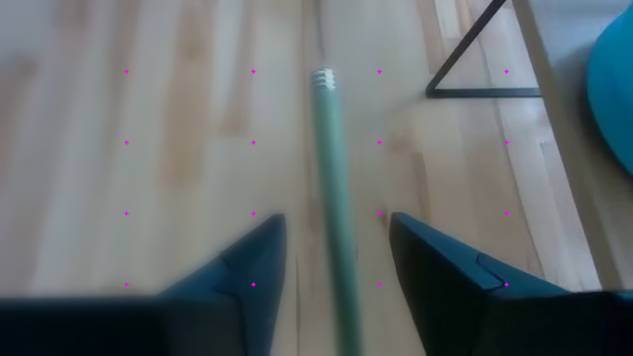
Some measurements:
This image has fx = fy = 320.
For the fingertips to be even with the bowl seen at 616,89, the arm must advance 6.6 centimeters.
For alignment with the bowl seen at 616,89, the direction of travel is right.
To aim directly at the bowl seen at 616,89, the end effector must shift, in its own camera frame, up.
